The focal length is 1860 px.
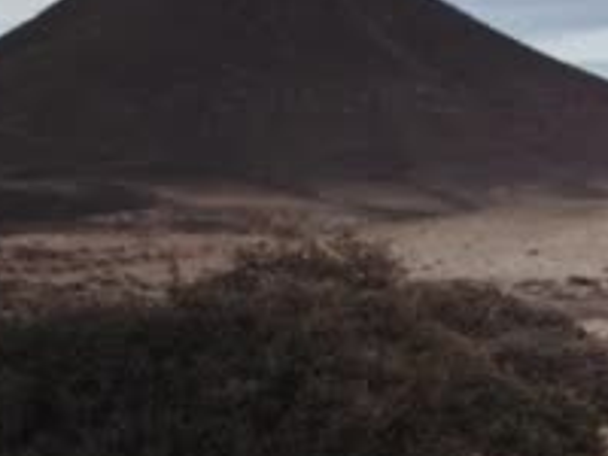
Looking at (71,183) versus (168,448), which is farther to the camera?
(71,183)

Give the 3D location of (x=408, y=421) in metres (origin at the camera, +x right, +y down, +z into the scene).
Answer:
(0.47, 0.86, 8.29)

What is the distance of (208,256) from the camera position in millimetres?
35842

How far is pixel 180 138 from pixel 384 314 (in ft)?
219

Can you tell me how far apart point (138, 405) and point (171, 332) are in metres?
0.57

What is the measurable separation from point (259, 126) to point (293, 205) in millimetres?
17113

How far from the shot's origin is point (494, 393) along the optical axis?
29.3 ft

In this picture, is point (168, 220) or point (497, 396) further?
point (168, 220)

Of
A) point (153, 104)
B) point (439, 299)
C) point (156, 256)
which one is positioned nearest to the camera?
point (439, 299)

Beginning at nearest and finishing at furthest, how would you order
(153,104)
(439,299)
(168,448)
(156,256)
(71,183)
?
(168,448)
(439,299)
(156,256)
(71,183)
(153,104)

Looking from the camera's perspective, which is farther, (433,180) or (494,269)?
(433,180)

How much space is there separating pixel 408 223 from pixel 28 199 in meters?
12.5

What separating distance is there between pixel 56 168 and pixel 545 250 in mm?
33689

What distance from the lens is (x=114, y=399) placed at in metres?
8.54

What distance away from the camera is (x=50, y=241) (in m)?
40.1

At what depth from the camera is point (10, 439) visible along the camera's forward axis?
8.56 meters

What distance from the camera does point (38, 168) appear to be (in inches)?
2750

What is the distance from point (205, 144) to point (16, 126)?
26.4 feet

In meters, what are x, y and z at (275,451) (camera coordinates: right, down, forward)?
(-0.13, 0.97, 8.09)

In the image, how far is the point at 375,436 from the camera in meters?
8.17

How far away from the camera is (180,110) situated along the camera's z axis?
258 feet

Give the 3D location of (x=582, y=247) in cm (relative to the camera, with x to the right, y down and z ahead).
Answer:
(611, 43, 4057)

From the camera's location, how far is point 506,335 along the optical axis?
12253 millimetres
